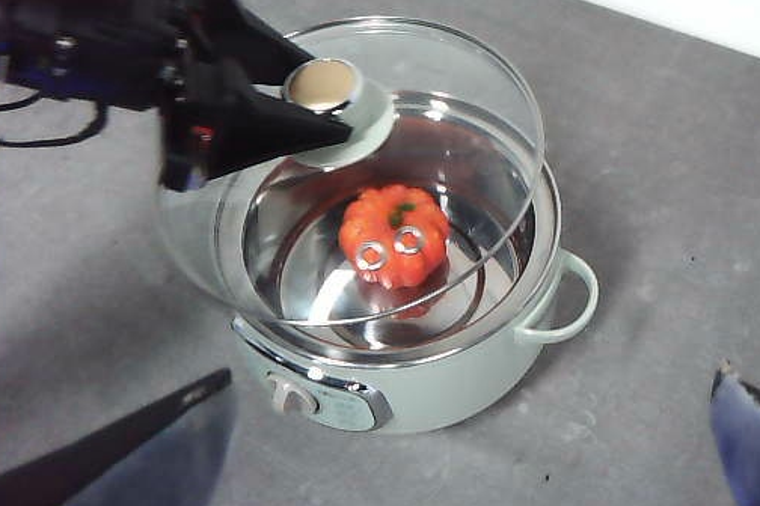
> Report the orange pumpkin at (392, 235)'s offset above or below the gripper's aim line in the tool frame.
down by 0.089 m
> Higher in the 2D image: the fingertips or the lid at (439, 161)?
the lid at (439, 161)
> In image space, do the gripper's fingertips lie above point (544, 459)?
yes
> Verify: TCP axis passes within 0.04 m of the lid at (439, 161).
no
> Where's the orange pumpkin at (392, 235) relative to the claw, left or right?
left
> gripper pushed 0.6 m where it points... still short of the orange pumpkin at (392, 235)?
no
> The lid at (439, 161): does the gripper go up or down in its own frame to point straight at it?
down
